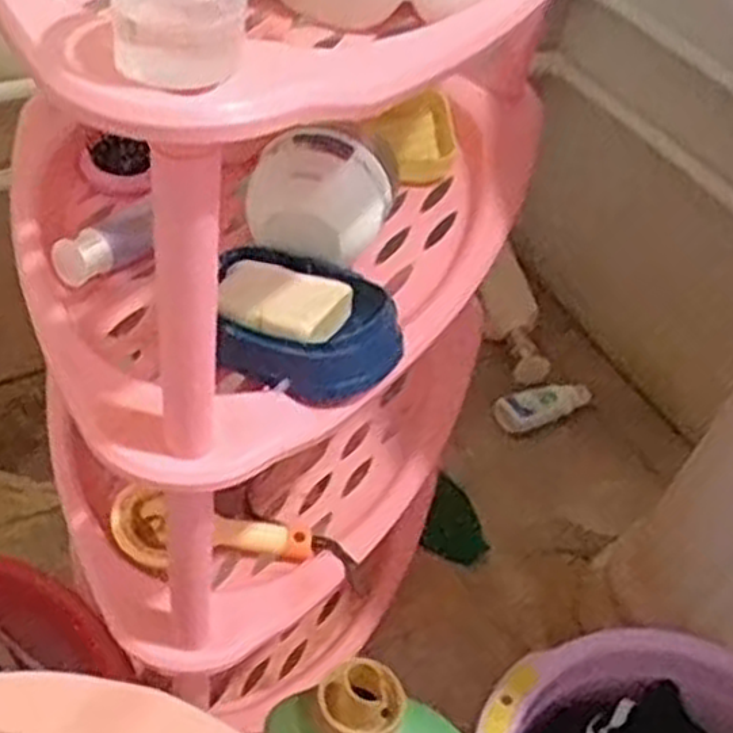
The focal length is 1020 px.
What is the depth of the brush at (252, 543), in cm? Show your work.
Edge pixels: (109, 518), (364, 586)
Real span across the view ≈ 19.3 cm
Span in pixels = sqrt((364 - 109)^2 + (586 - 518)^2) = 264 px
Distance from the camera = focal length * real span / span in pixels = 1020 * 19.3 / 264 = 74.6 cm
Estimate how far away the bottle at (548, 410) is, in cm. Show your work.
Edge pixels: (496, 421), (589, 389)
Real span across the view ≈ 11.7 cm
Span in pixels = sqrt((589 - 496)^2 + (421 - 389)^2) = 98 px
Distance from the camera = focal length * real span / span in pixels = 1020 * 11.7 / 98 = 121.8 cm
